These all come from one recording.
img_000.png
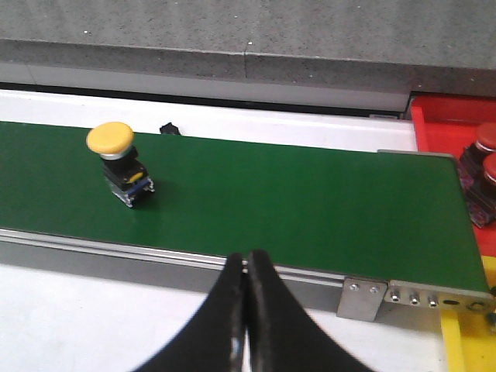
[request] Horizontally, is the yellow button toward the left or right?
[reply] left
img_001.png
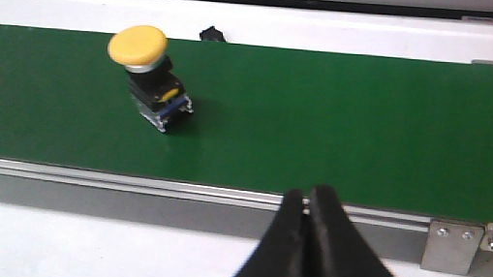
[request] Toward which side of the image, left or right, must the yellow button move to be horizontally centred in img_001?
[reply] right
